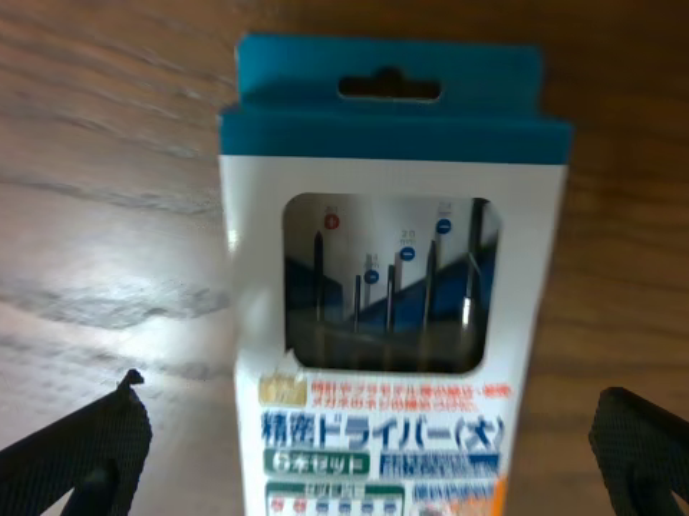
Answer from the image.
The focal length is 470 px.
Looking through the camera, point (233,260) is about 10.7cm away.
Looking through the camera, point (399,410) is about 11.9cm away.
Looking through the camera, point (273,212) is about 10.3cm away.
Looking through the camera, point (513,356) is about 11.3cm away.
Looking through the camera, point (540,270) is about 10.7cm away.
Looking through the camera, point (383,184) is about 10.0cm away.
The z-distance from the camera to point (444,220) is 12.0cm.
